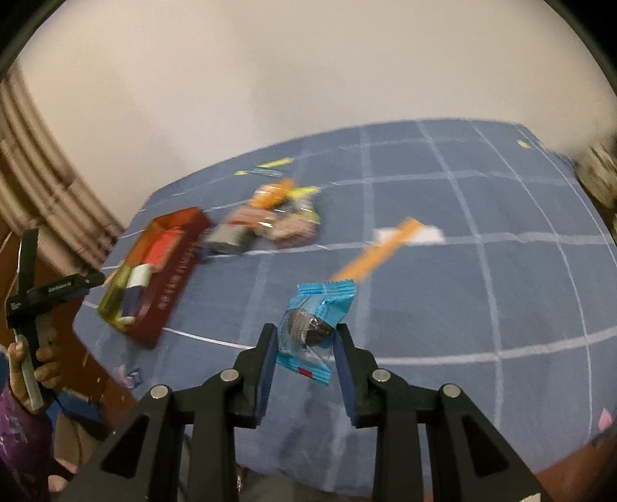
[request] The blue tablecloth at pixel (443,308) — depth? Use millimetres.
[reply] about 180 mm
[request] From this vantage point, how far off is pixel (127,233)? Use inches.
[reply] about 23.9 in
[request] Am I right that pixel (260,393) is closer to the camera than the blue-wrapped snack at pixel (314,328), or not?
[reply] yes
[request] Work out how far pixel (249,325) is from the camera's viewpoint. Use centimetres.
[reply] about 24.1 cm
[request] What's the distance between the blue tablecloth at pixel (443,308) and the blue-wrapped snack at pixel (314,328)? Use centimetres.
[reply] about 13.7 cm
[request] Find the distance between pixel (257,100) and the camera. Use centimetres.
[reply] about 45.2 cm
